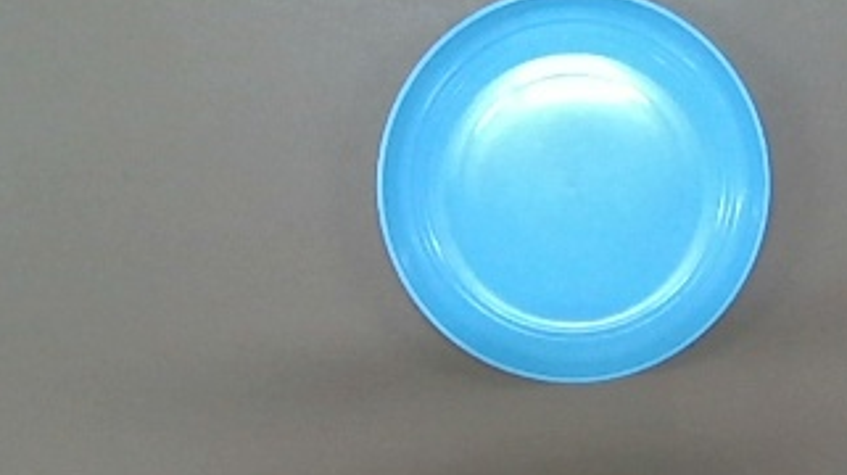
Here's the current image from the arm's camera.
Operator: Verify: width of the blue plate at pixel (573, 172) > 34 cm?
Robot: Nope
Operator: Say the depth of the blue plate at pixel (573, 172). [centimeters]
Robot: 53.2
